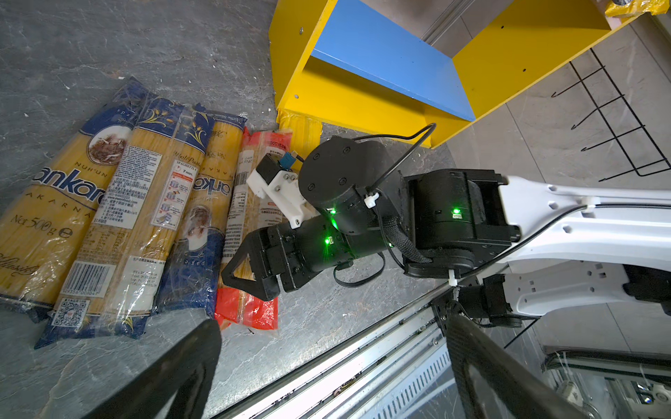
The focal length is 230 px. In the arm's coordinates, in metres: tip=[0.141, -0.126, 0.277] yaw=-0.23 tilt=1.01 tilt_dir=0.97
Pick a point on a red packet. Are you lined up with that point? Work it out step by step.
Red packet: at (254, 311)
Spot straight below the gripper: (232, 325)
Offset right in the picture ≈ 0.023 m
Offset up in the picture ≈ 0.014 m
Picture right, in the arm's axes = (cos(yaw), sin(yaw)) = (cos(-0.23), sin(-0.23)) = (0.974, -0.228)
Picture up, in the arm's axes = (-sin(yaw), cos(yaw)) = (0.228, 0.974)
Move = offset right × picture right + offset up × picture up = 0.023 × (0.974, -0.228) + 0.014 × (0.228, 0.974) = (0.026, 0.008) m
New position = tip + move = (0.141, -0.126) + (0.026, 0.008) = (0.167, -0.118) m
Length of the move = √(0.026² + 0.008²) = 0.027 m
Lined up (within 0.02 m)? 0.027 ≥ 0.02, so no
